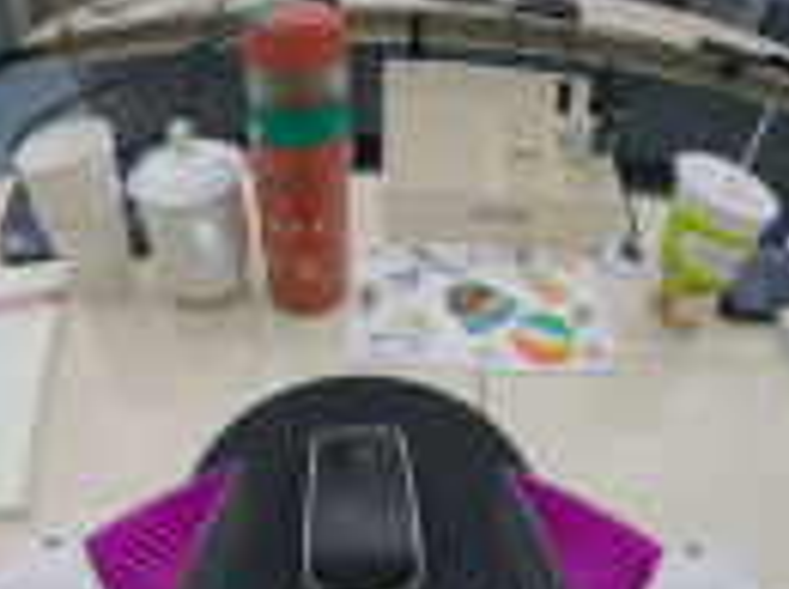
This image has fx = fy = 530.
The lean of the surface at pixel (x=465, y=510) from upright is 89°.
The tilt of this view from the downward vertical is 48°.
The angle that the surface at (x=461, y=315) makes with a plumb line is 89°.
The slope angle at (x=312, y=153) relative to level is 88°.
